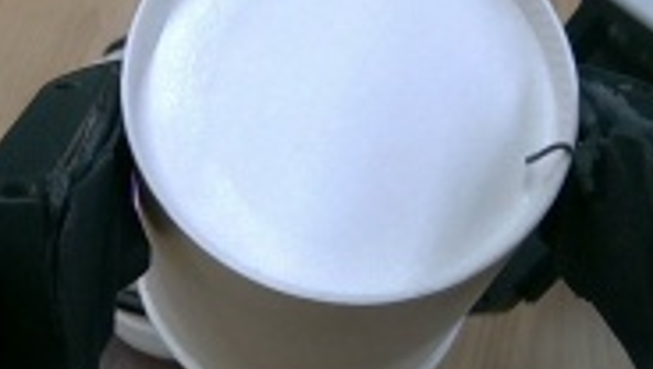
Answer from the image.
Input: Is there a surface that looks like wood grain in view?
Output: Yes, in the background.
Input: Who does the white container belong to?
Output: I can't tell from the photo who owns it.
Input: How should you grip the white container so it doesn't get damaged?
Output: Gently, without squeezing its sides.
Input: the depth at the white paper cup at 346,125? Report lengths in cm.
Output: 9.2 cm
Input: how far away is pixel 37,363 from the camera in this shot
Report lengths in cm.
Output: 7.6 cm
